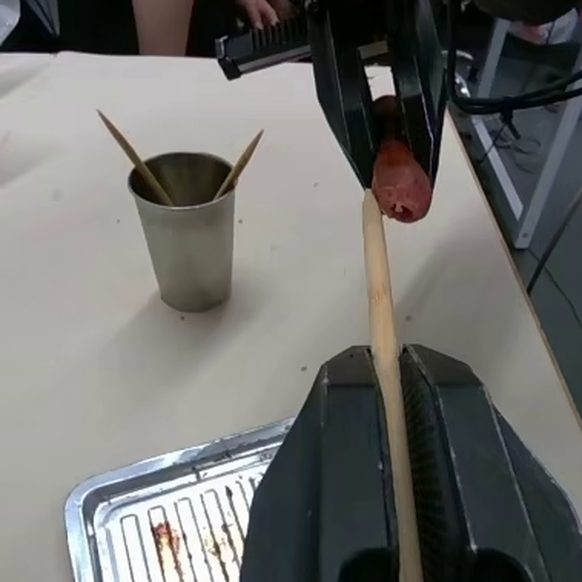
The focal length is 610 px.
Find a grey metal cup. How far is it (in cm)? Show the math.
Pixel: (192, 232)
Opposite edges: (176, 152), (196, 311)
Size in pixels = √((196 − 176)² + (311 − 152)²) = 160 px
Actual size ≈ 9.7 cm
Distance = focal length × actual size / size in pixels = 610 × 9.7 / 160 = 37.0 cm
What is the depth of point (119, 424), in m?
0.316
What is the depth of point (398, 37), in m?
0.189
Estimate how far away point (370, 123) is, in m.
0.179
